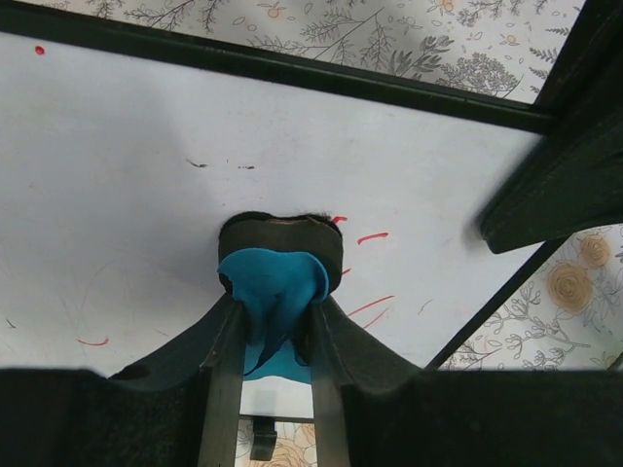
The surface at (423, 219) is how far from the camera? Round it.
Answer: 13 centimetres
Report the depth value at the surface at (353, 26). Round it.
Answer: 34 centimetres
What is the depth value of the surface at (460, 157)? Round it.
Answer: 12 centimetres
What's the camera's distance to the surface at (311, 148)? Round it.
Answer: 11 centimetres
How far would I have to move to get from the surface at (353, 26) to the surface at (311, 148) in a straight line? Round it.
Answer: 27 centimetres
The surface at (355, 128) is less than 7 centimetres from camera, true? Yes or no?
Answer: No
